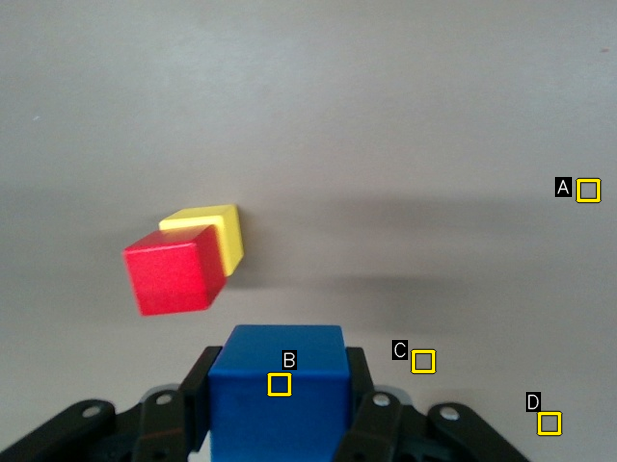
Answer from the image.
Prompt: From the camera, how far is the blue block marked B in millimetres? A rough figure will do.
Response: 129 millimeters

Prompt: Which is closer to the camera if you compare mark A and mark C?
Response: mark A

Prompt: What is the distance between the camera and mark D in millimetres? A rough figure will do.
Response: 379 millimeters

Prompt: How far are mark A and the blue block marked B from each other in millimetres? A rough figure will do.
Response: 322 millimeters

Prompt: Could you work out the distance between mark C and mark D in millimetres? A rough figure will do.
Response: 151 millimeters

